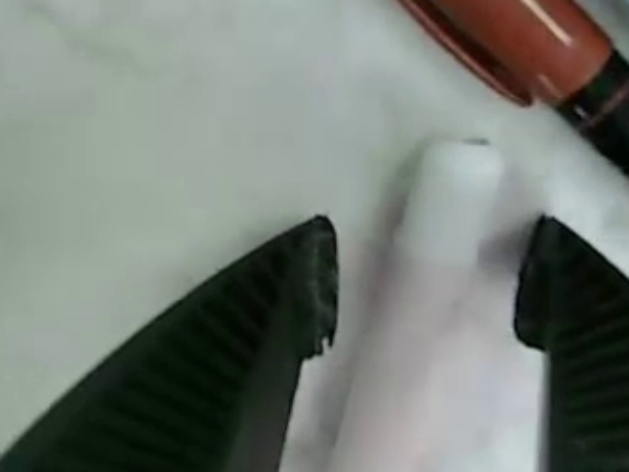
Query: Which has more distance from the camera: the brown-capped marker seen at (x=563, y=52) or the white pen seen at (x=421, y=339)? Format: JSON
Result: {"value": "white pen"}
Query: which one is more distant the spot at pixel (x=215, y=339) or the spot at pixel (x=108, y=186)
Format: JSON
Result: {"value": "spot at pixel (x=108, y=186)"}
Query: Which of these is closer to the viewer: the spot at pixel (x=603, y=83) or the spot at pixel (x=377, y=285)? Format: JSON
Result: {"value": "spot at pixel (x=603, y=83)"}
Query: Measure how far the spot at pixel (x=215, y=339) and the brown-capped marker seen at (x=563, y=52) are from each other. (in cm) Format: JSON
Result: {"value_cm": 5.9}
